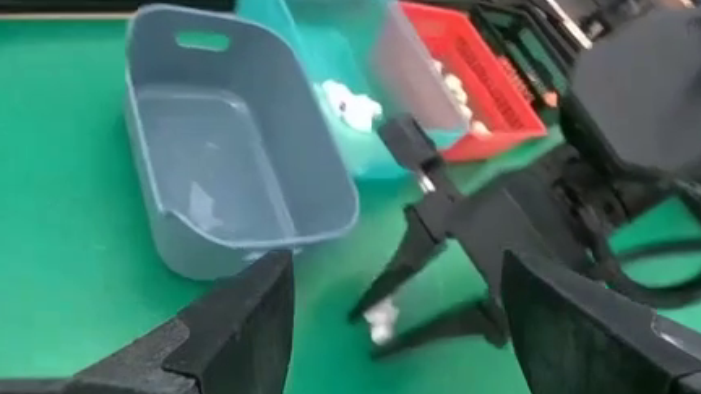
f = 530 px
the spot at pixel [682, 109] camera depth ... 195 mm.
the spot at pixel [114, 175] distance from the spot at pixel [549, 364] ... 260 mm.
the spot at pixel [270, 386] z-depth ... 88 mm.
